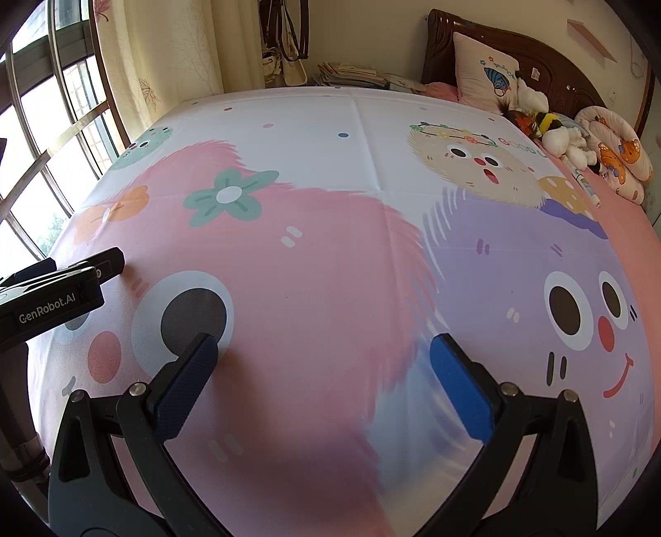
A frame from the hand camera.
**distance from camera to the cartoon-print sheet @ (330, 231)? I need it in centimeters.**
16.0 cm

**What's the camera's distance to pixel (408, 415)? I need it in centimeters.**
9.9 cm

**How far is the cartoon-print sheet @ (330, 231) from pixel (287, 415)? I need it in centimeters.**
11.1 cm

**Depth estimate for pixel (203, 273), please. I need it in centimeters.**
13.9 cm

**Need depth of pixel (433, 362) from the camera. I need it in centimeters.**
11.0 cm

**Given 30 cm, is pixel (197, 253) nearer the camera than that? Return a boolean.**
true

